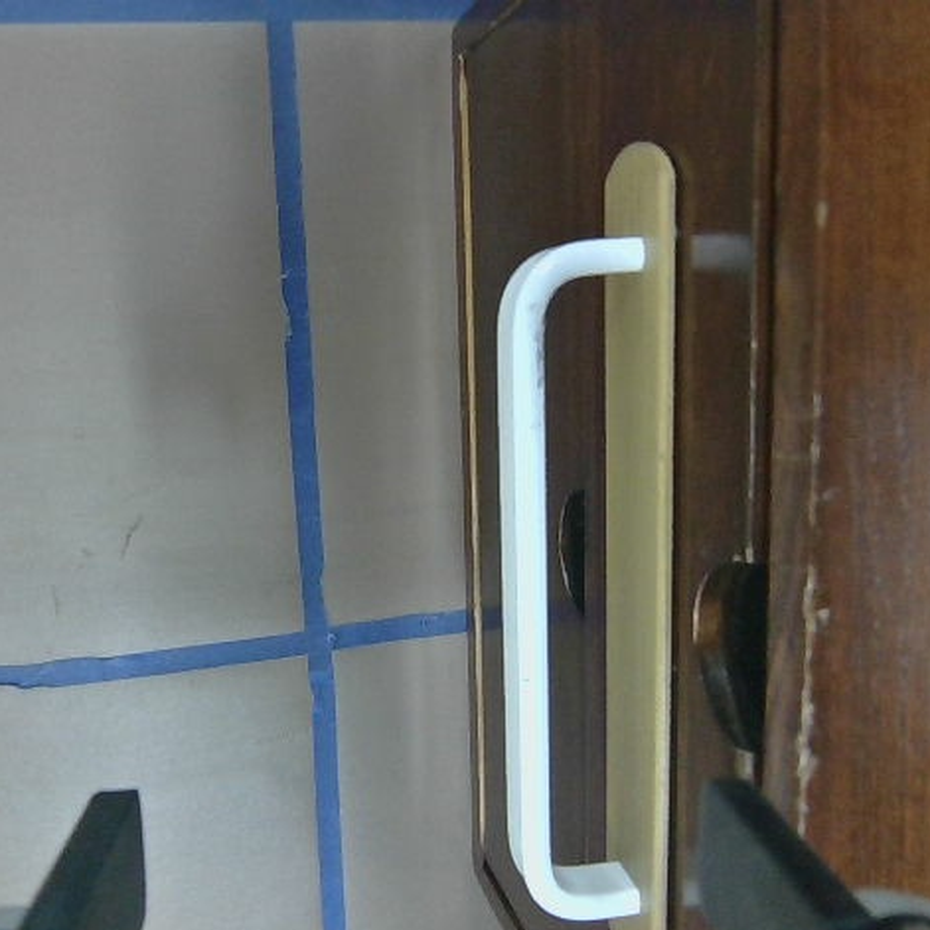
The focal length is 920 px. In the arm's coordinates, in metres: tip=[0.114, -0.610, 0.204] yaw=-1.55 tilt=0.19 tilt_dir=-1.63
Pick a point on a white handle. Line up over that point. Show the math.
White handle: pixel (583, 893)
Going straight down, the gripper lands at: (278, 557)
Offset right in the picture ≈ 0.056 m
Offset up in the picture ≈ -0.056 m
Picture right, in the arm's axes = (cos(yaw), sin(yaw)) = (cos(-1.55), sin(-1.55)) = (0.021, -1.000)
Picture up, in the arm's axes = (-sin(yaw), cos(yaw)) = (1.000, 0.021)
Move = offset right × picture right + offset up × picture up = 0.056 × (0.021, -1.000) + (-0.056) × (1.000, 0.021) = (-0.055, -0.057) m
Target = tip + move = (0.114, -0.610) + (-0.055, -0.057) = (0.059, -0.667) m
Length of the move = √((-0.055)² + (-0.057)²) = 0.079 m
Already lined up (within 0.02 m)? 0.079 ≥ 0.02, so no
